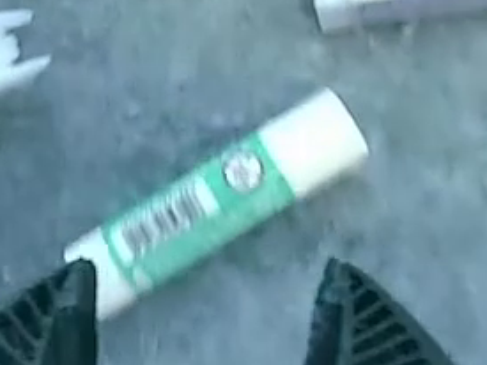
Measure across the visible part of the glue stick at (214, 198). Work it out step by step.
Real span ≈ 2.0 cm
Edge pixels: (195, 167), (237, 236)
Span in the image = √((237 - 195)² + (236 - 167)²) = 81 px
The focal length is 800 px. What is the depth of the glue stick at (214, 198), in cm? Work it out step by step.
Depth = focal length × real span / span in the image = 800 × 2.0 / 81 = 19.8 cm
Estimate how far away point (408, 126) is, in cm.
20.5
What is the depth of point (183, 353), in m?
0.206
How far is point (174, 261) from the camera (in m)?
0.198
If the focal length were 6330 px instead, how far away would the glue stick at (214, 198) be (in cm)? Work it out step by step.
Depth = focal length × real span / span in the image = 6330 × 2.0 / 81 = 156.3 cm
